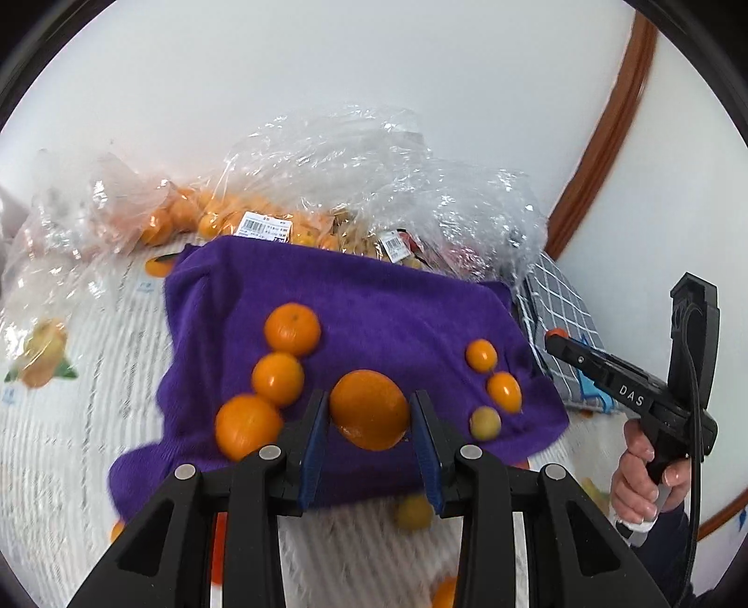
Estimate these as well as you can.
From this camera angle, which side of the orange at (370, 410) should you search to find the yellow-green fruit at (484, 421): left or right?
Right
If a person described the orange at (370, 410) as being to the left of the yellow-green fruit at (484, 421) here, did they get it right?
Yes
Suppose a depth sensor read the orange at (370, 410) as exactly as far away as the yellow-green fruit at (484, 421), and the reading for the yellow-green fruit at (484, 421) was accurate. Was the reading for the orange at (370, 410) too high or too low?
Too high
